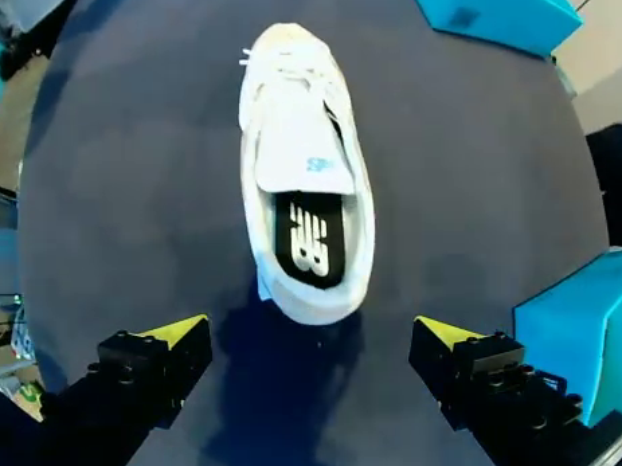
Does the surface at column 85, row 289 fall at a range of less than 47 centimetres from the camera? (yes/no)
Yes.
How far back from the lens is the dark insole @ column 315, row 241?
Approx. 23 centimetres.
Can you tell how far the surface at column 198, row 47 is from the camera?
Approx. 28 centimetres.
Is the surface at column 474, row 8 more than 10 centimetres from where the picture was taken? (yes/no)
Yes.
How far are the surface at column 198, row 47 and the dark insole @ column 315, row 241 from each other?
Approx. 28 centimetres.
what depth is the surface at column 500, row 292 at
Approx. 28 centimetres.
